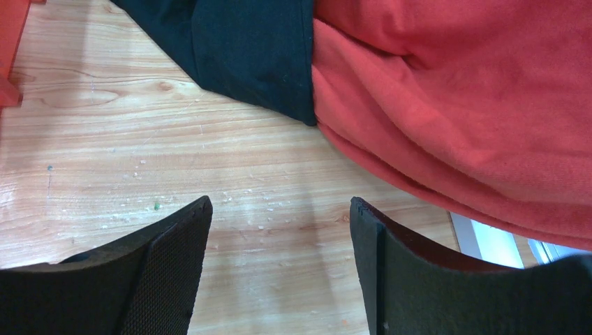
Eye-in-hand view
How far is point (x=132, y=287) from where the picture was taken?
8 cm.
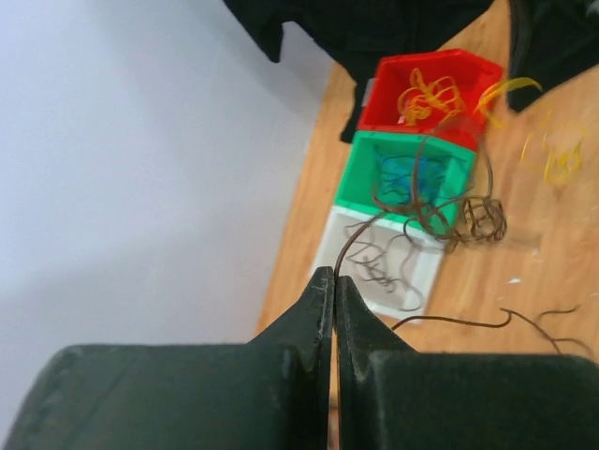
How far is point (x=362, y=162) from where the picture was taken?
63 cm.
